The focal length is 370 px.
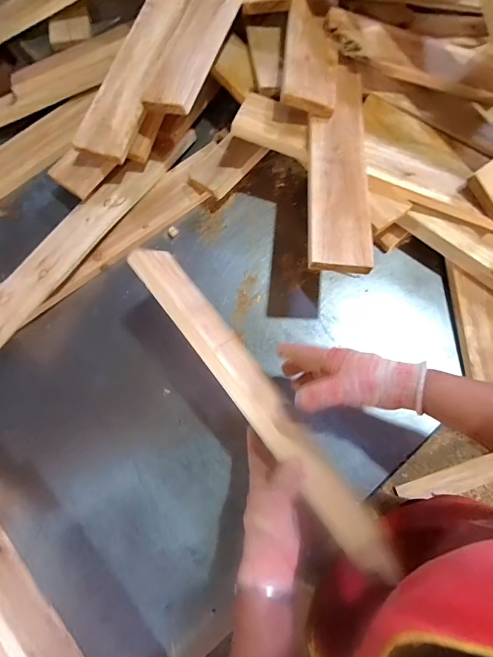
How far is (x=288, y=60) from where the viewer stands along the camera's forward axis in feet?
1.793

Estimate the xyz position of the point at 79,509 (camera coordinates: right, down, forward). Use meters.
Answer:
(-0.257, 0.279, 0.573)

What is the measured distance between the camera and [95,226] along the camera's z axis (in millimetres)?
639

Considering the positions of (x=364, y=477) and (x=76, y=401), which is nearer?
(x=364, y=477)

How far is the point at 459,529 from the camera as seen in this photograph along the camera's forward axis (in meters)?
0.570

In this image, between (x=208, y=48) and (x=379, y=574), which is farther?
(x=208, y=48)

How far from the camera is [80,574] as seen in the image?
0.546 metres

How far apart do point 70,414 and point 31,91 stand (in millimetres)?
638

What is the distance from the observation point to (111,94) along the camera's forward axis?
2.036 ft

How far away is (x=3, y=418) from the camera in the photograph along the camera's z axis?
0.606 meters

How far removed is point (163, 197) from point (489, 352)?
60.4cm

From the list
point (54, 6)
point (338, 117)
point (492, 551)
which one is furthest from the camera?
point (54, 6)

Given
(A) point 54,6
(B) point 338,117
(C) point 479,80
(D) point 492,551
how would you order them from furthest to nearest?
(A) point 54,6, (C) point 479,80, (B) point 338,117, (D) point 492,551

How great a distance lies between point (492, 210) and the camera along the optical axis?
527mm

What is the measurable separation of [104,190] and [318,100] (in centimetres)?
38.3

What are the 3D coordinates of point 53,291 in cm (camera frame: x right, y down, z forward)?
(-31.9, -6.1, 61.8)

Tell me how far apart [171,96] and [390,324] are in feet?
1.636

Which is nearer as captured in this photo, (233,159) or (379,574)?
(379,574)

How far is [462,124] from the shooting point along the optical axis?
24.30 inches

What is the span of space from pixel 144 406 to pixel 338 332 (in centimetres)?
34.1

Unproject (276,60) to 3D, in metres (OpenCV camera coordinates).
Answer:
(0.050, -0.440, 0.602)

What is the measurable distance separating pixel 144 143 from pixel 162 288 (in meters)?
0.329

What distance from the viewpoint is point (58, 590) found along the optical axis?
54.8cm
